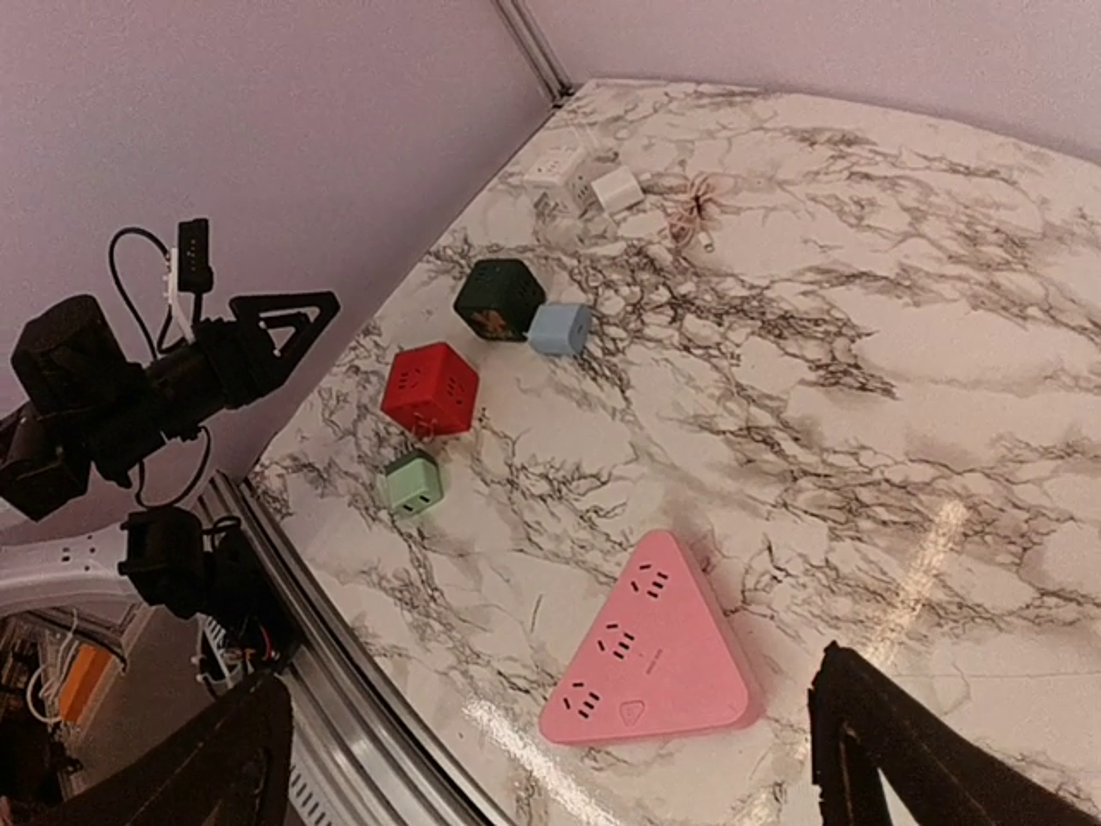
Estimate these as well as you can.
Q1. What width must the gripper clear to close on the cube at (499,300)?
(A) 5 cm
(B) 14 cm
(C) 7 cm
(D) 10 cm
A1. C

Q2. Based on this photo, what's the distance between the short white two-socket strip at (616,190) and the pink power strip at (656,670)?
(A) 44 cm
(B) 175 cm
(C) 22 cm
(D) 88 cm
A2. A

Q3. Is the short white two-socket strip at (616,190) nearer the camera than the pink power strip at (656,670), or is it the reverse?
(A) the pink power strip
(B) the short white two-socket strip
A3. A

